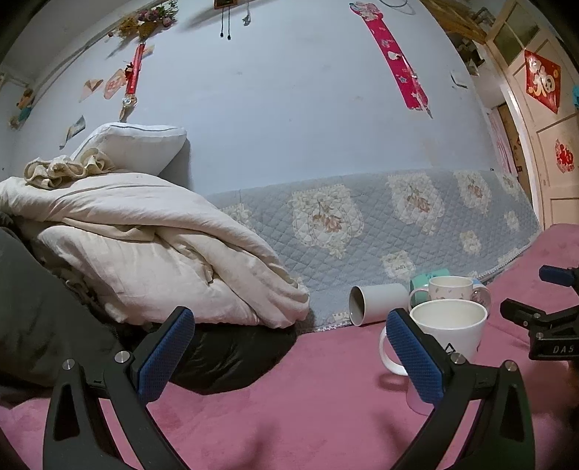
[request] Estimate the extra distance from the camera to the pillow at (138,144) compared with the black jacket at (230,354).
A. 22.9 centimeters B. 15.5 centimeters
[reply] B
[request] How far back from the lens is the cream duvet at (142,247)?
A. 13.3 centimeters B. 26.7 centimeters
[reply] B
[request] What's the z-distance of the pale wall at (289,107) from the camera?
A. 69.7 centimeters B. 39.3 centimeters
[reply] A
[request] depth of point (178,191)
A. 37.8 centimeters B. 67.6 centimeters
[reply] A
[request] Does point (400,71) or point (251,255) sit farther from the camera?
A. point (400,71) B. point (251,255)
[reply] A
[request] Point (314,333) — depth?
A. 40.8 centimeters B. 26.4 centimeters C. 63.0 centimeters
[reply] A
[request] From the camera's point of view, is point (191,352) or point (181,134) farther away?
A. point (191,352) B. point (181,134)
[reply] B
